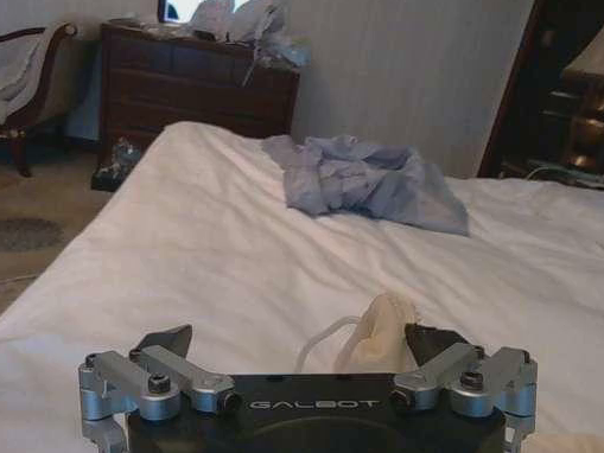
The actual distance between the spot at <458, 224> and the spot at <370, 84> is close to 2.6 m.
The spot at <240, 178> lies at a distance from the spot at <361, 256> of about 0.4 m.
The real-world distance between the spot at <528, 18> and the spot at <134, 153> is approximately 2.8 m.
